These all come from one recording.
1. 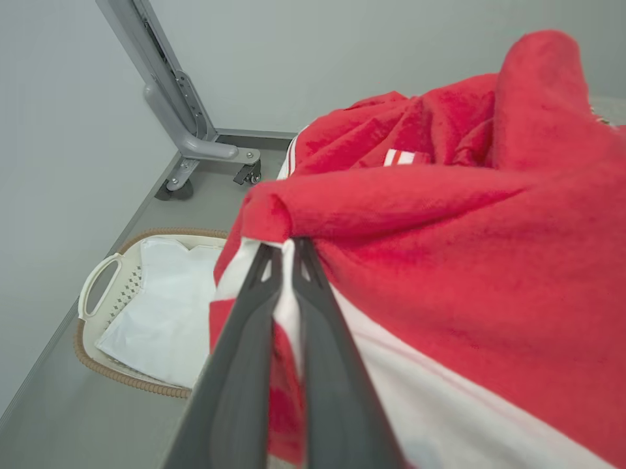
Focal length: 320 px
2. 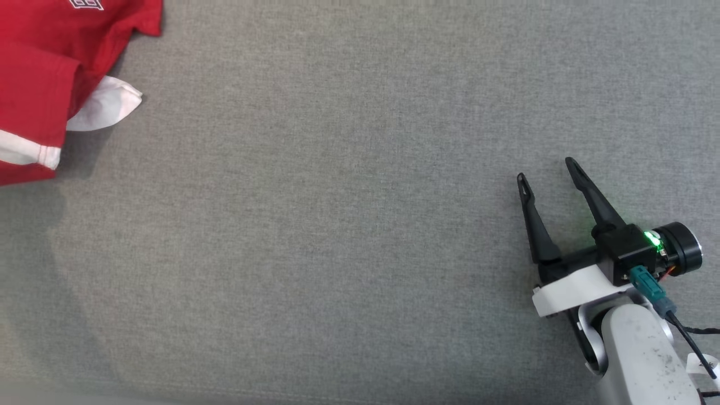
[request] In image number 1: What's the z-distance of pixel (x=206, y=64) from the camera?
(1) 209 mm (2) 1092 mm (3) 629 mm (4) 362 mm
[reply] 3
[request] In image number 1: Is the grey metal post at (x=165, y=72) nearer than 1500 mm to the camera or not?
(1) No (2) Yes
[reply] 2
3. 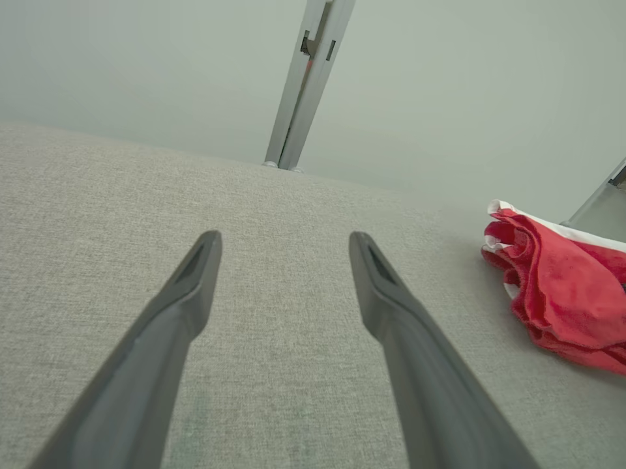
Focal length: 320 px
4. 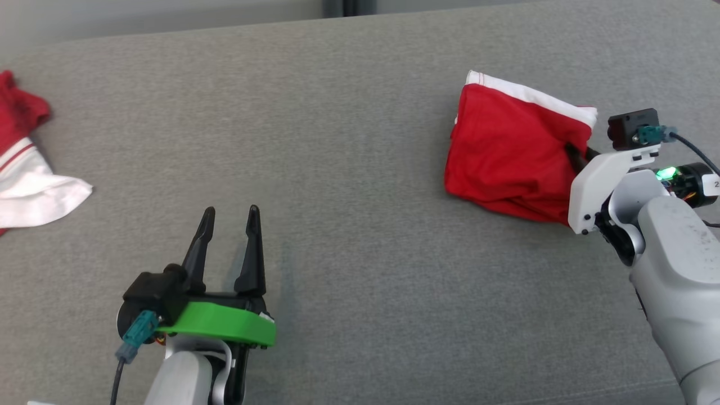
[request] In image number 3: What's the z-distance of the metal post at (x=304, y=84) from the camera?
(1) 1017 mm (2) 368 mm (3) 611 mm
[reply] 3
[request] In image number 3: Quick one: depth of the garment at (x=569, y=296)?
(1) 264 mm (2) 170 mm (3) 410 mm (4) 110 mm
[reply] 1
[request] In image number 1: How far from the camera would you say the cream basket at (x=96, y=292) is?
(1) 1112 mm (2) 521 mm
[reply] 2
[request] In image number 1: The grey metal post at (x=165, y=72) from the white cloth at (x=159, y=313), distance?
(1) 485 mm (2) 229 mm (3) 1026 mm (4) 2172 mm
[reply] 1
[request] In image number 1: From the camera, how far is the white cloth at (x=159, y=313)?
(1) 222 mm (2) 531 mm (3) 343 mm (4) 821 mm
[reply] 2
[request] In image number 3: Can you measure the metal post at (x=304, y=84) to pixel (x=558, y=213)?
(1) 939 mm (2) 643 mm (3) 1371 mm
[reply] 1
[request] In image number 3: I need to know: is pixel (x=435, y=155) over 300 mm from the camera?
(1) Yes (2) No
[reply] 1
